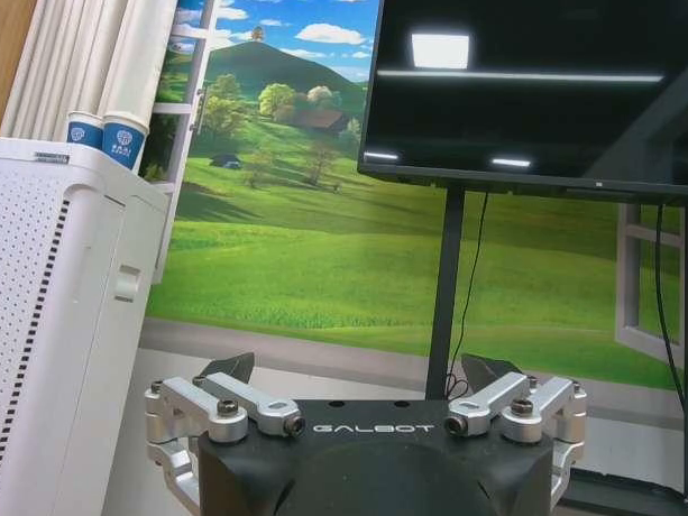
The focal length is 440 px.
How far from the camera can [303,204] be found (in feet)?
3.900

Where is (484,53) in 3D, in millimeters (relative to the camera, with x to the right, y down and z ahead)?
(299, -438, 940)

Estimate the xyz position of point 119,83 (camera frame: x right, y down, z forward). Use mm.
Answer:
(-607, -472, 1171)

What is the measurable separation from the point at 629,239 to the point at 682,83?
1.188 ft

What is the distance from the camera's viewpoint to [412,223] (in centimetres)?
114.3

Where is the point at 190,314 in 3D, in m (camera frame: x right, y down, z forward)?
(-0.412, 0.152, 1.168)

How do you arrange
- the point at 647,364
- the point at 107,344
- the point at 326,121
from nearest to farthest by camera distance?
1. the point at 107,344
2. the point at 647,364
3. the point at 326,121

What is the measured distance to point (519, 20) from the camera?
94.1cm

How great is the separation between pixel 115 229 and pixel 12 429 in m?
0.370

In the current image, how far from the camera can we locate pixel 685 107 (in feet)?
2.822

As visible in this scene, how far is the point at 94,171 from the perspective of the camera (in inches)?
29.94

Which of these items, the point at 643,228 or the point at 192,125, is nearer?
the point at 643,228

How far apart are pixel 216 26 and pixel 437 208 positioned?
34.66 inches

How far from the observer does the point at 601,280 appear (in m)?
1.062

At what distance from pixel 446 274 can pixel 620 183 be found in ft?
1.242

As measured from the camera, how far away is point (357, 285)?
44.45 inches

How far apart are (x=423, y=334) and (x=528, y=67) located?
25.16 inches

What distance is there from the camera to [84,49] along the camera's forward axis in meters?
1.202

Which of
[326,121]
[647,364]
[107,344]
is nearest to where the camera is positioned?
[107,344]

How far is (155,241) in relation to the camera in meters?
0.976

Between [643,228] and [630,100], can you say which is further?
[643,228]

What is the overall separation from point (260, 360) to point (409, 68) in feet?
2.563

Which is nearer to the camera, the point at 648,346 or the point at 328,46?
the point at 648,346
